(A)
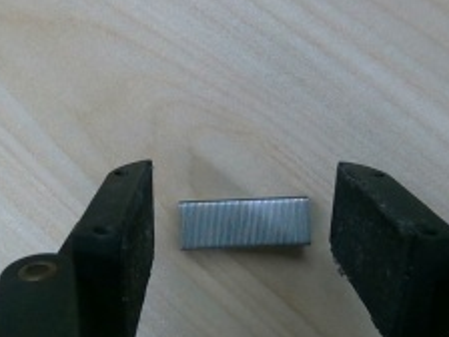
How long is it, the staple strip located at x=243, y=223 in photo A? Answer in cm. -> 3.3 cm, roughly.
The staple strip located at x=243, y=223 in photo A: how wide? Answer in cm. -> 1.3 cm wide.
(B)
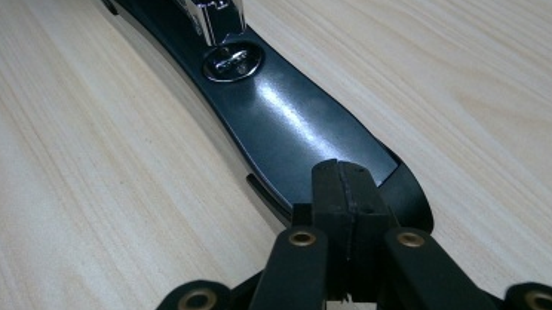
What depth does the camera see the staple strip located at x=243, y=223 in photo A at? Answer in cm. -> Somewhere near 11.5 cm.
